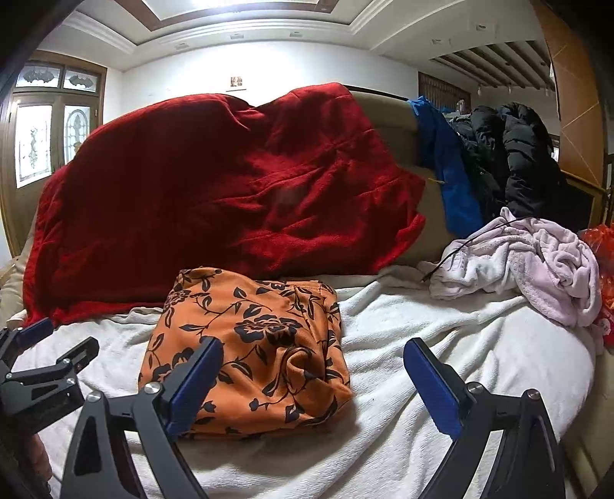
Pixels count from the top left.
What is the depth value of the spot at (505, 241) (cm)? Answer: Approx. 41.7cm
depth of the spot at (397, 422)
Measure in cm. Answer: Approx. 20.6cm
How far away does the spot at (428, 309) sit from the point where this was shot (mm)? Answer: Approx. 376mm
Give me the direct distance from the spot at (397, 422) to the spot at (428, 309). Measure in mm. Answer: Approx. 225mm
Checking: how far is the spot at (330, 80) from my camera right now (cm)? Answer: Approx. 313.6cm
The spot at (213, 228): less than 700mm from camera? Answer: Yes
